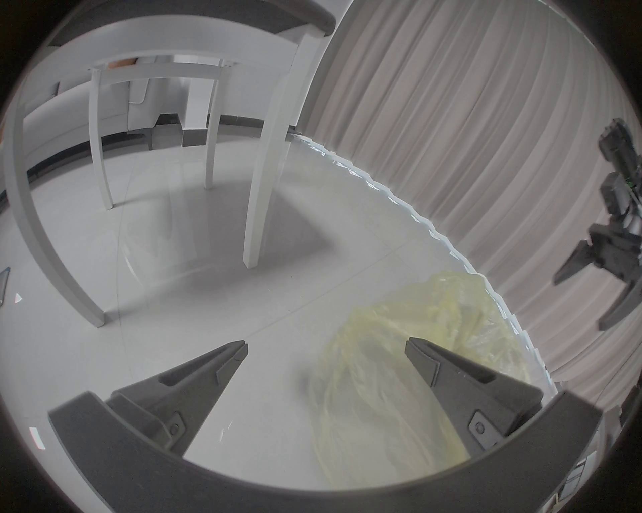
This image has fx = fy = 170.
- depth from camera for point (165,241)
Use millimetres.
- That's 320 millimetres.
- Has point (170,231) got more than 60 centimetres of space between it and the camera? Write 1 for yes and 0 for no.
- 0
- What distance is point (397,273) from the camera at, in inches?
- Close to 23 inches.
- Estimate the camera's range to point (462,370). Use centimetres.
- It's 5 centimetres away.
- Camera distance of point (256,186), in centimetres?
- I'd say 25 centimetres.
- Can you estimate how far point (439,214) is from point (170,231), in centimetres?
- Straight line: 143 centimetres.
